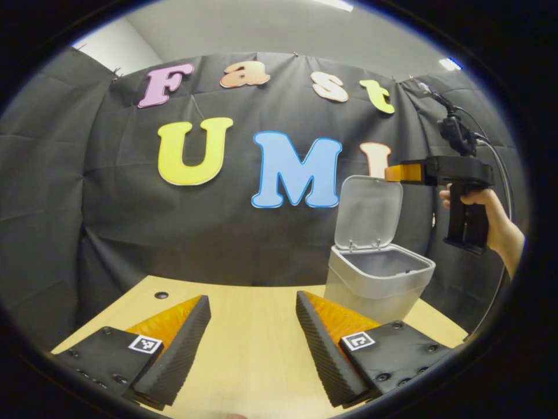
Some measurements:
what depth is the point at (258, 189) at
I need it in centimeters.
63.6 cm
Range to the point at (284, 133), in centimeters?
61.6 cm
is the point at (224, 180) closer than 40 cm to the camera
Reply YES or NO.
NO
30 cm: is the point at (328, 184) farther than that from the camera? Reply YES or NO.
YES
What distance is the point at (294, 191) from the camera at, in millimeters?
649 mm
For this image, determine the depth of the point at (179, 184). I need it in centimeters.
59.2 cm
